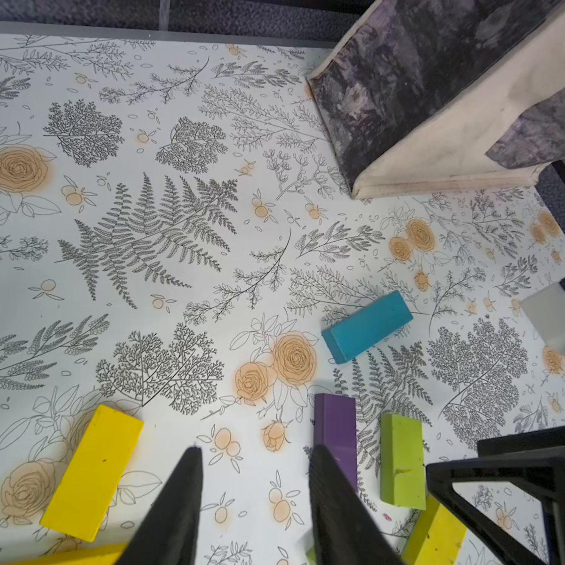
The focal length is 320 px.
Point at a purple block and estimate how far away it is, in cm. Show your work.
Location: (336, 408)
Edge pixels: (314, 442), (356, 442)
Size in the image = 356 - 314 = 42 px
Actual size ≈ 3.2 cm
Depth = focal length * actual size / size in the image = 320 * 3.2 / 42 = 24.4 cm
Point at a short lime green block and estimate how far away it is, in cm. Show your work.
Location: (402, 430)
Edge pixels: (381, 461), (423, 461)
Size in the image = 423 - 381 = 42 px
Actual size ≈ 3.3 cm
Depth = focal length * actual size / size in the image = 320 * 3.3 / 42 = 25.1 cm
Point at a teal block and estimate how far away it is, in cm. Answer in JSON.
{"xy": [358, 332], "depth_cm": 27.2}
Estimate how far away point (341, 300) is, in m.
0.294
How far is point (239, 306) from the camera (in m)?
0.260
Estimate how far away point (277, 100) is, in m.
0.355
